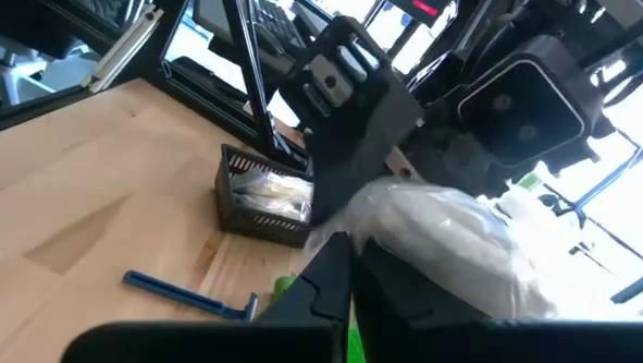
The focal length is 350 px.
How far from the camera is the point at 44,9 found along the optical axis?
52.0 cm

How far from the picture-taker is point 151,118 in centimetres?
48.7

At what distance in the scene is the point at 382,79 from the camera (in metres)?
0.158

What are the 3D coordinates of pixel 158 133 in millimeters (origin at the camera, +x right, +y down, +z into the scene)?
(-217, -64, 467)

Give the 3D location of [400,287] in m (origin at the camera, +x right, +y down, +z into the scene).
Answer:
(0.016, 0.021, 0.069)

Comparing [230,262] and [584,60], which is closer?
[584,60]

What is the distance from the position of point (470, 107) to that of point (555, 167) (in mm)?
47

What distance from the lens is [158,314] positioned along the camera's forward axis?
282 mm

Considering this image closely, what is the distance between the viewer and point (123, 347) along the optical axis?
34 millimetres

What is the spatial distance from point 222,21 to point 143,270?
2.026 ft

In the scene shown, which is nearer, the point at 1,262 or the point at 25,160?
the point at 1,262

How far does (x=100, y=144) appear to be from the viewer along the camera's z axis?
1.276 feet

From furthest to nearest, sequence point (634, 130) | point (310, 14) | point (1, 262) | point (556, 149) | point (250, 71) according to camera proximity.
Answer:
1. point (634, 130)
2. point (310, 14)
3. point (250, 71)
4. point (1, 262)
5. point (556, 149)

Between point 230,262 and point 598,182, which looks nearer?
point 230,262

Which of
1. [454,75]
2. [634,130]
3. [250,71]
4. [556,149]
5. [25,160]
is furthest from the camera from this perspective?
[634,130]

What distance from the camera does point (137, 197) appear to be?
0.362 metres

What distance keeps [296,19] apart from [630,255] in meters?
4.098

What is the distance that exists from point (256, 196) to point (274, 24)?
73.4 cm

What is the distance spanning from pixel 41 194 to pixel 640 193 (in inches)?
179.44

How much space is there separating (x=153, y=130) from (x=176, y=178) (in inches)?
3.62

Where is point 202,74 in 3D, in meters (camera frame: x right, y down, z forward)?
(-0.222, -0.200, 0.658)

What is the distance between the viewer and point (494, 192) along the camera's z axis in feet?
0.571

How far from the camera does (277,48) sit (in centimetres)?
85.1
